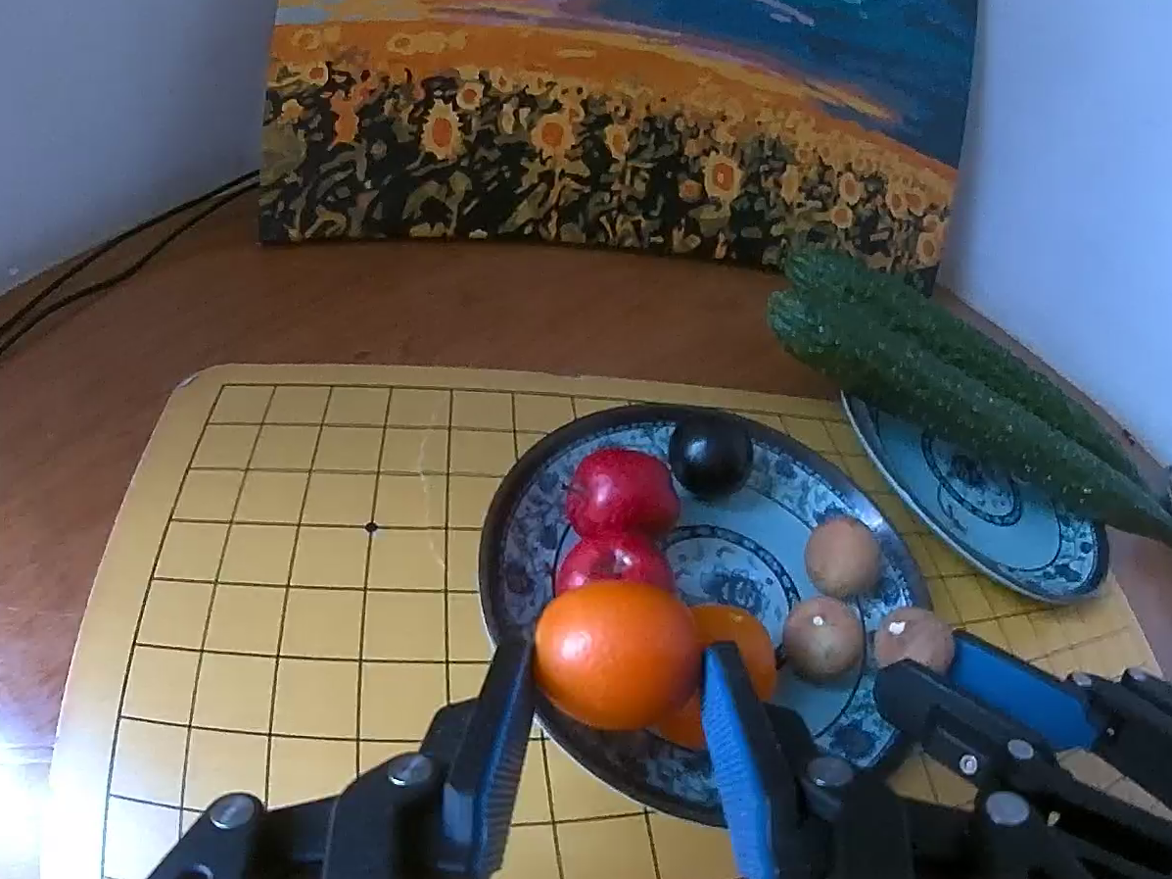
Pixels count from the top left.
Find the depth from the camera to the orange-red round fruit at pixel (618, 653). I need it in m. 0.108 meters
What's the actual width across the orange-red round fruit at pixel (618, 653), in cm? 3.2 centimeters
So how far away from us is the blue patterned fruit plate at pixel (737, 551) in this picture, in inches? 7.7 inches
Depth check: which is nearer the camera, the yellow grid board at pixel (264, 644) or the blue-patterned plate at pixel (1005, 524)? the yellow grid board
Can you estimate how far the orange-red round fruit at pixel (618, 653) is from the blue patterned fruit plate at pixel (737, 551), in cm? 9.7 centimeters
